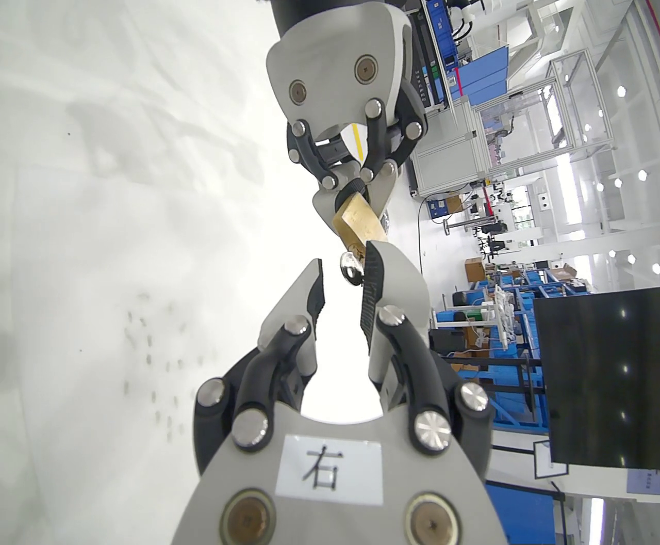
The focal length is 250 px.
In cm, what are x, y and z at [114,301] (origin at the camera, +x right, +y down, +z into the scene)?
(-15.9, 3.0, 17.8)

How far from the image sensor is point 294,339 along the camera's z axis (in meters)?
0.082

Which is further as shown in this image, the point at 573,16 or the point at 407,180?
the point at 573,16

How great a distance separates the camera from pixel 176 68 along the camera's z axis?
23.7cm

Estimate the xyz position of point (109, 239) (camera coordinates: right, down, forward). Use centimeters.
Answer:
(-16.6, -1.6, 18.1)

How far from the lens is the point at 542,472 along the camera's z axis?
1.549 m

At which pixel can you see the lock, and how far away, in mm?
(356, 222), 139 mm

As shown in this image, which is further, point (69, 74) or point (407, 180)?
point (407, 180)

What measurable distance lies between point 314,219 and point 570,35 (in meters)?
6.902

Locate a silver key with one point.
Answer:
[352, 268]

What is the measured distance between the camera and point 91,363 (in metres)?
0.162

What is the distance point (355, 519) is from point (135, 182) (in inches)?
10.02

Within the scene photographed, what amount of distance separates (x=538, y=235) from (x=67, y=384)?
670.5 centimetres

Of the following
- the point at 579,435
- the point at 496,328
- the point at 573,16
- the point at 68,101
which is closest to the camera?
the point at 68,101

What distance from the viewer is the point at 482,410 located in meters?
0.061

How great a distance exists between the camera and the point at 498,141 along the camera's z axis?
288.4 cm

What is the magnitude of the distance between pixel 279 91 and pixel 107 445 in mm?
262

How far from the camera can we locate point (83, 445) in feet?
0.491

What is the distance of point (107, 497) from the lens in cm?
15.2
